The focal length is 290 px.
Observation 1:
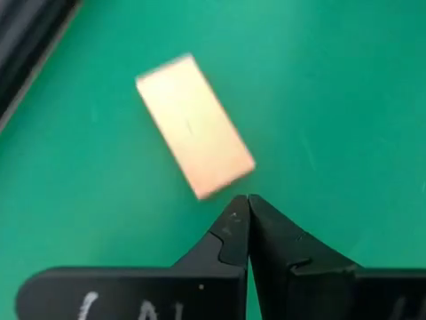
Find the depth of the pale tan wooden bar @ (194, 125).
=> 0.130 m
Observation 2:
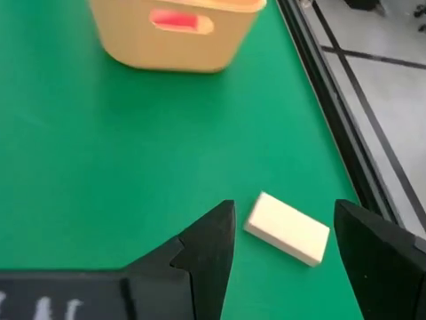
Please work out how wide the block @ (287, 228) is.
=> 0.032 m
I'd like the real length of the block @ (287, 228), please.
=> 0.063 m
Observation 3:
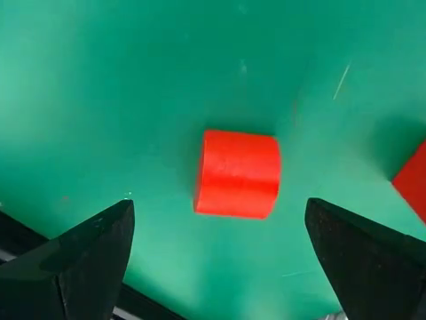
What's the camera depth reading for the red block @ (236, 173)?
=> 0.103 m
